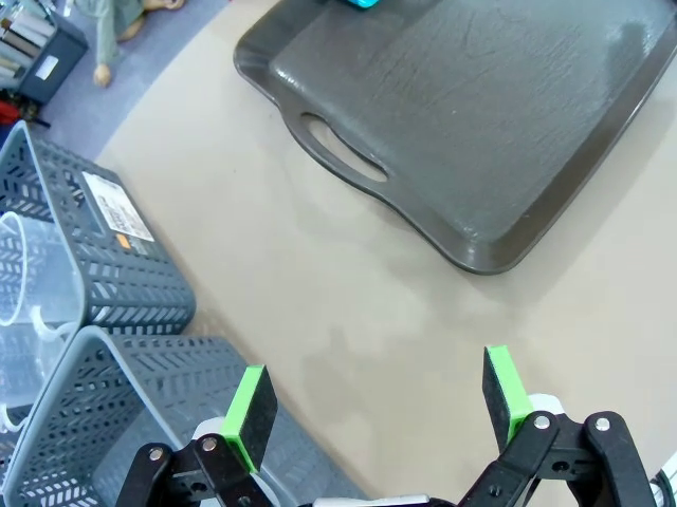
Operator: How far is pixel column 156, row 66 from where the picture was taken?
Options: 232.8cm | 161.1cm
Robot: 161.1cm
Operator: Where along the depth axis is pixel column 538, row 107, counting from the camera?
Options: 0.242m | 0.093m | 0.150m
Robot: 0.242m
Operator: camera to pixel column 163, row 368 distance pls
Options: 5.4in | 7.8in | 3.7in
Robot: 7.8in
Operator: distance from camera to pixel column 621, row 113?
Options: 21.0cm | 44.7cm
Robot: 21.0cm
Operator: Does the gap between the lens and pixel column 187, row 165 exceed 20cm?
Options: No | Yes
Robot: Yes
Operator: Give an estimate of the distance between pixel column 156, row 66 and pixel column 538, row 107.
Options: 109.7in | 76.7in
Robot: 76.7in
